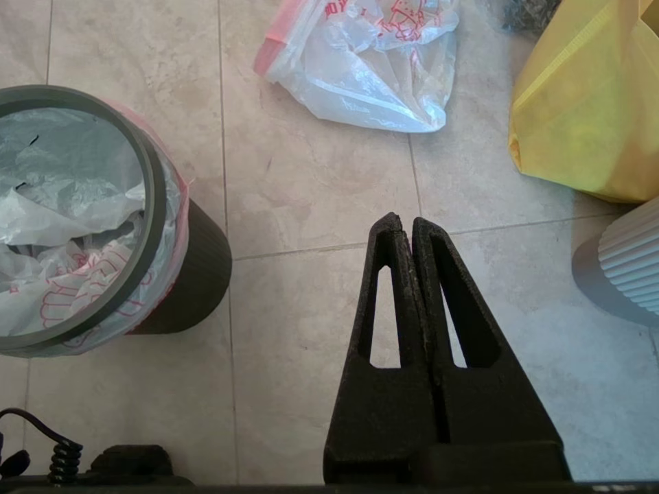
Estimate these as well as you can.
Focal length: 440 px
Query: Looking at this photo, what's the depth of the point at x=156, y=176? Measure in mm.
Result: About 444 millimetres.
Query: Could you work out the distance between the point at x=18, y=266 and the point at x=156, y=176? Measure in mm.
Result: About 167 millimetres.
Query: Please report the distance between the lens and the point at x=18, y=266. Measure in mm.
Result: About 467 millimetres.
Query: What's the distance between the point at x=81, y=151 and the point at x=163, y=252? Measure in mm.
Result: About 158 millimetres.
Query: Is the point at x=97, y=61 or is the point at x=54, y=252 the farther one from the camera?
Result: The point at x=97, y=61.
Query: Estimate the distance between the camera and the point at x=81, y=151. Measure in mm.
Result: About 495 millimetres.
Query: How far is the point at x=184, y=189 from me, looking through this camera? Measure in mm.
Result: About 476 millimetres.
